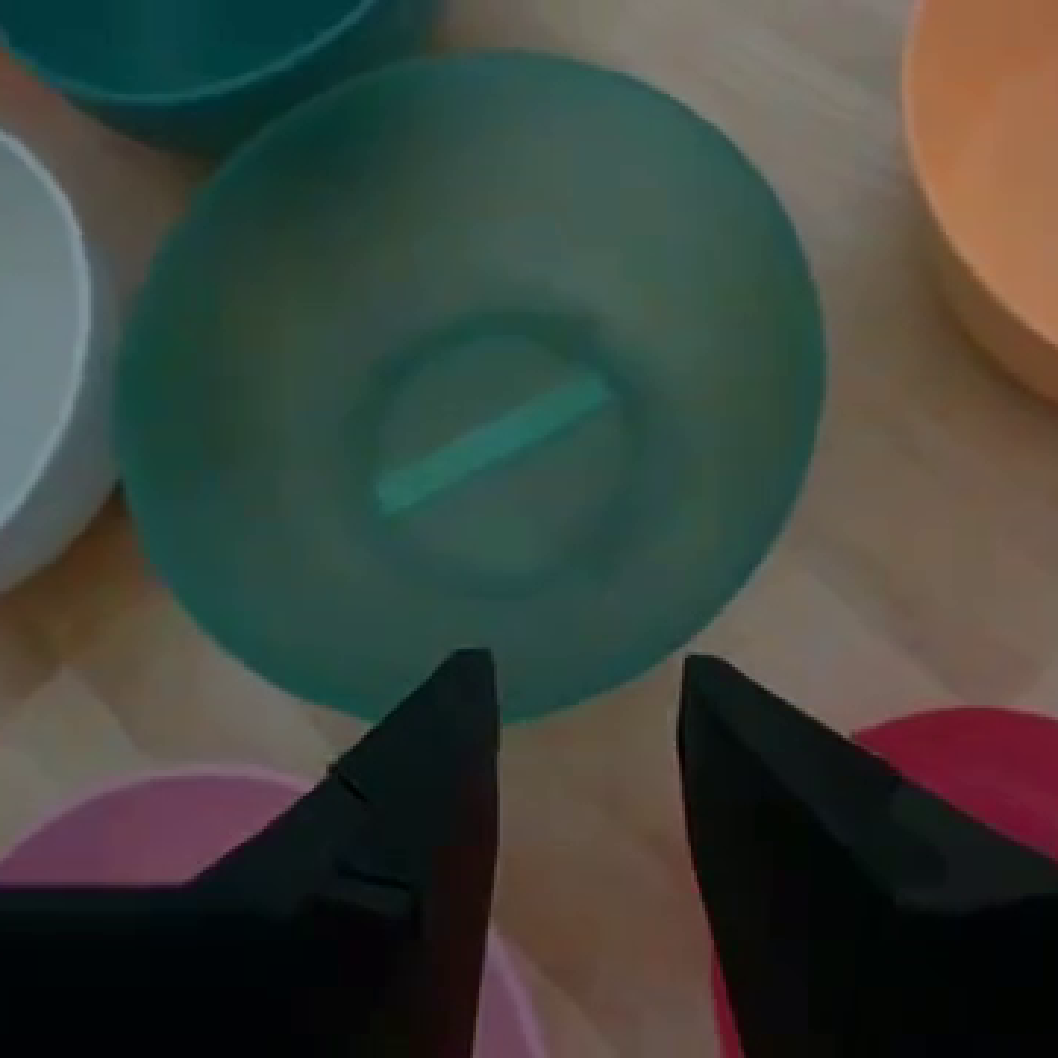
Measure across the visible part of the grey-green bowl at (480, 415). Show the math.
Real span ≈ 17.0 cm
Edge pixels: (121, 386), (821, 386)
Apparent span = 821 - 121 = 700 px
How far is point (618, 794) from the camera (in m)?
0.265
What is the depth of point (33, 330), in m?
0.309
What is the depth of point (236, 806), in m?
0.222
